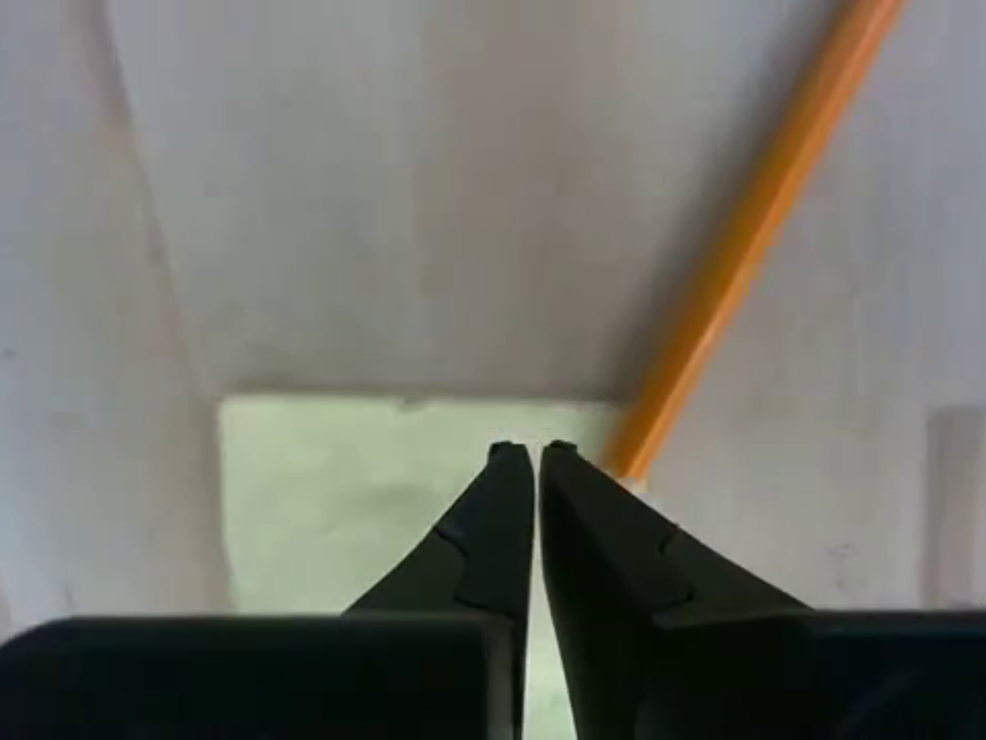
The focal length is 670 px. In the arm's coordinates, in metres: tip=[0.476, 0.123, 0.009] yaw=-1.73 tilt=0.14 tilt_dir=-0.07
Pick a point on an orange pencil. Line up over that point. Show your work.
Orange pencil: at (756, 227)
Where the gripper would land: (541, 452)
Error right in the picture ≈ 0.036 m
Error up in the picture ≈ 0.041 m
Picture right, in the arm's axes = (cos(yaw), sin(yaw)) = (cos(-1.73), sin(-1.73)) = (-0.159, -0.987)
Picture up, in the arm's axes = (-sin(yaw), cos(yaw)) = (0.987, -0.159)
Move = error right · picture right + error up · picture up = 0.036 · (-0.159, -0.987) + 0.041 · (0.987, -0.159) = (0.035, -0.042) m
Target = tip + move = (0.476, 0.123) + (0.035, -0.042) = (0.511, 0.081) m
Length of the move = √(0.035² + (-0.042)²) = 0.055 m
Lined up to begin with (within 0.02 m)? 0.055 ≥ 0.02, so no
